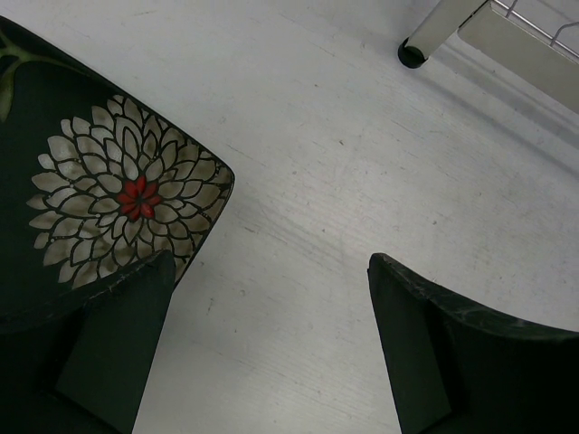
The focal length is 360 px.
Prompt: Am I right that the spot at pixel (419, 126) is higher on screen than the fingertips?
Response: yes

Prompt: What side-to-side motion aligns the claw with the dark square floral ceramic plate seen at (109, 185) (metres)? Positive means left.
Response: +0.11

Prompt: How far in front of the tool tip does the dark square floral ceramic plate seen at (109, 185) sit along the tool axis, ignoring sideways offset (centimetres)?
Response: 8

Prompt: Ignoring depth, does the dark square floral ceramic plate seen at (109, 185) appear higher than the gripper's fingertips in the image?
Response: yes

